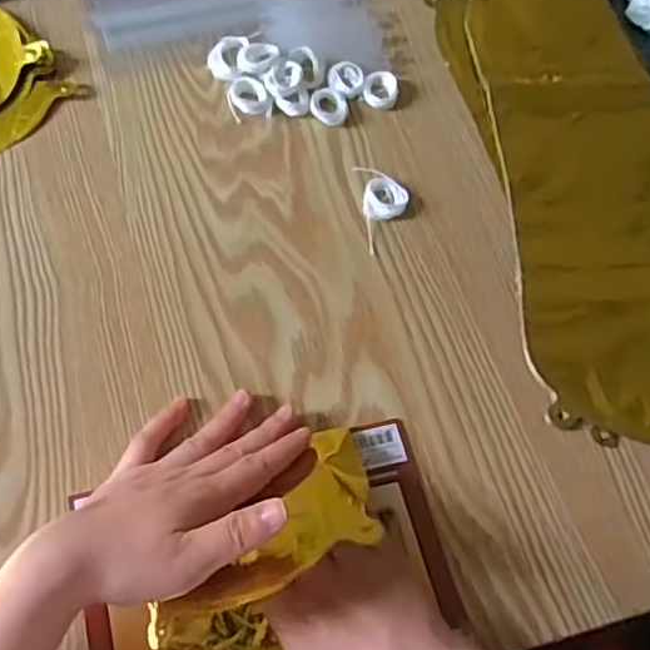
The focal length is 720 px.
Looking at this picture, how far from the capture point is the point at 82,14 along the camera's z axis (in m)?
0.518

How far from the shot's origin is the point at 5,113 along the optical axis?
0.476 m

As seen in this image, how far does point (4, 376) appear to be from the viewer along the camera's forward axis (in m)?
0.411

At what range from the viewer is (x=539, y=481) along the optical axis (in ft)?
1.430

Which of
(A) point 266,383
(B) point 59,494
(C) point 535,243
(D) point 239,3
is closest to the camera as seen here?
(B) point 59,494

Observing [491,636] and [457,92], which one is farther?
[457,92]

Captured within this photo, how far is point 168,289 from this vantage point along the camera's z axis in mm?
447

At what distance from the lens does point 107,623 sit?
0.369 m

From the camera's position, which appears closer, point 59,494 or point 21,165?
point 59,494

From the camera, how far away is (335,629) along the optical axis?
35.5 cm

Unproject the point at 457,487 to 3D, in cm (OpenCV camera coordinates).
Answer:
(7.4, 9.2, 42.7)

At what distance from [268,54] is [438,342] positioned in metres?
0.237

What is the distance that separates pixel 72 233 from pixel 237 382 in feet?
0.479

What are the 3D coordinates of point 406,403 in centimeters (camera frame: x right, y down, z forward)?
(4.7, 4.6, 44.0)

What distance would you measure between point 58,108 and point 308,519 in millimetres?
328

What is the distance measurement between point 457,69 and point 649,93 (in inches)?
5.31

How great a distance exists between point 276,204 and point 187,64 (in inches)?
5.23

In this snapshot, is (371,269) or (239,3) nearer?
(371,269)

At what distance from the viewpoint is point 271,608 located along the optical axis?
37.4 cm

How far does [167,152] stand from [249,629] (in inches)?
11.98

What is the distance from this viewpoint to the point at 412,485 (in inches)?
16.59

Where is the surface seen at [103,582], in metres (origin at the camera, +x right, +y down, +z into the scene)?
(-0.100, 0.115, 0.317)

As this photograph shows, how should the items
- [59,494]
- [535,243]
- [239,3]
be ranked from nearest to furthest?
[59,494] → [535,243] → [239,3]
